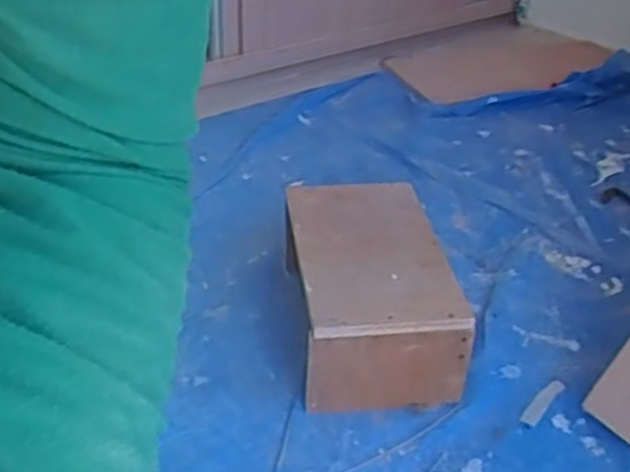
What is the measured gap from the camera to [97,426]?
22.5 centimetres

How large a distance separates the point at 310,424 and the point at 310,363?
0.327 ft

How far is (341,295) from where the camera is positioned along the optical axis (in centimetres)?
110.8

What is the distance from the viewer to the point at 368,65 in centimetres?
230.2

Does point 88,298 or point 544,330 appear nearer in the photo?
point 88,298

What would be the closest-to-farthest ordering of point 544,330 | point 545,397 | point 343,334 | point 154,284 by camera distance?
point 154,284
point 343,334
point 545,397
point 544,330

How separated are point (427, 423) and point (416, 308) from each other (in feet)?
0.644

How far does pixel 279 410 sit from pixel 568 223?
0.809m

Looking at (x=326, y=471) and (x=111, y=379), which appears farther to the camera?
(x=326, y=471)

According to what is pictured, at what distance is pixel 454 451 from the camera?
1.113 meters

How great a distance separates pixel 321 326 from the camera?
3.512 ft

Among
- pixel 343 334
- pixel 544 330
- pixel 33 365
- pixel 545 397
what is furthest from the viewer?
pixel 544 330

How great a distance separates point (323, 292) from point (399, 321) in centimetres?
12.3

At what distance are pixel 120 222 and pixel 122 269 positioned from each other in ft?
0.055

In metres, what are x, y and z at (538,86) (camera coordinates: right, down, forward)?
(0.669, -0.449, 2.330)

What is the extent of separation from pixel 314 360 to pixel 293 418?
102 mm

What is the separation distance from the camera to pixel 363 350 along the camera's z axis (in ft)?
3.554

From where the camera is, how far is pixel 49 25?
22.8 cm

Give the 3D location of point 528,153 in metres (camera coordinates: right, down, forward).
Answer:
(0.528, -0.203, 1.919)

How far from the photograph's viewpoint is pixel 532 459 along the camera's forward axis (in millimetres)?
1104

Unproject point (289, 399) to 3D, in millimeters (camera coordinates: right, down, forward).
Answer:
(-38, 244, 1157)

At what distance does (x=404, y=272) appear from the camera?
1168 mm
